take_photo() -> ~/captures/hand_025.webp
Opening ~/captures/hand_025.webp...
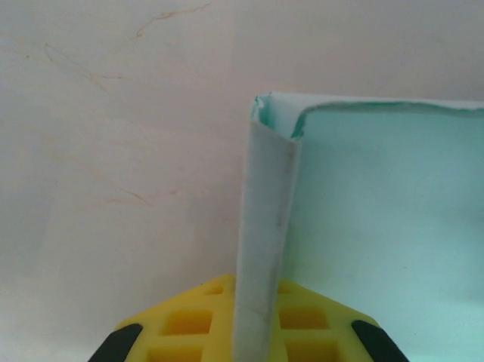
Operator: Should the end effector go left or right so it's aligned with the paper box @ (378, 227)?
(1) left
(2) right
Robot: 2
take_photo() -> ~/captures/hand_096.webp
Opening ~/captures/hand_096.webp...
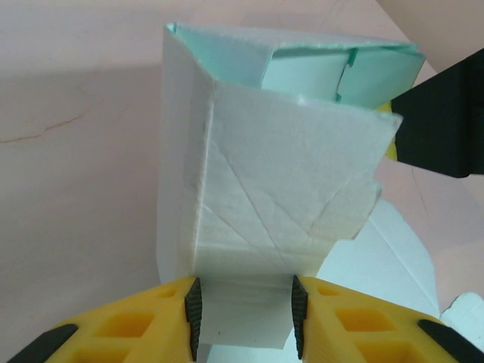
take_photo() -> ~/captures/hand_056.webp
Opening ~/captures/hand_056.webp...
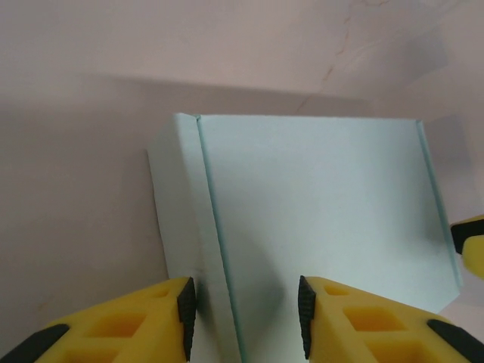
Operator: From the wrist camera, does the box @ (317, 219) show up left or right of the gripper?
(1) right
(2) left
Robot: 1
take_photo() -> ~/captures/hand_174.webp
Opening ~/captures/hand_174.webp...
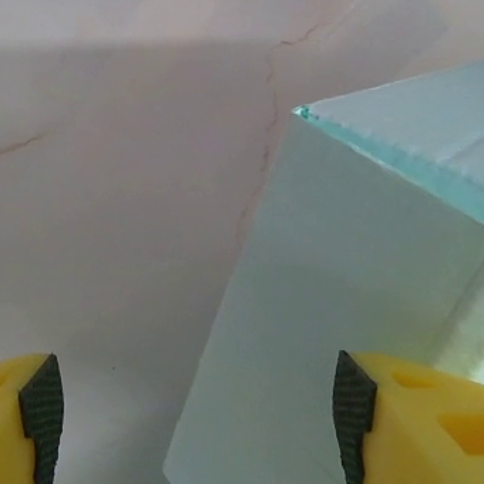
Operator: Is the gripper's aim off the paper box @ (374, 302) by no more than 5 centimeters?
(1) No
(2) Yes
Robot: 2
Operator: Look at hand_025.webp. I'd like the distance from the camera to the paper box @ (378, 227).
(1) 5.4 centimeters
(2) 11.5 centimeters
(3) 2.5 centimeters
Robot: 2
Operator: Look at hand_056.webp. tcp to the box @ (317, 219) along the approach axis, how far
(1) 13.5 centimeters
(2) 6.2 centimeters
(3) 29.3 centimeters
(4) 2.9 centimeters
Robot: 4
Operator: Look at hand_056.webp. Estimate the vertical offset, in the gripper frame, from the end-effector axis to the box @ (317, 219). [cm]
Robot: up by 0.8 centimeters
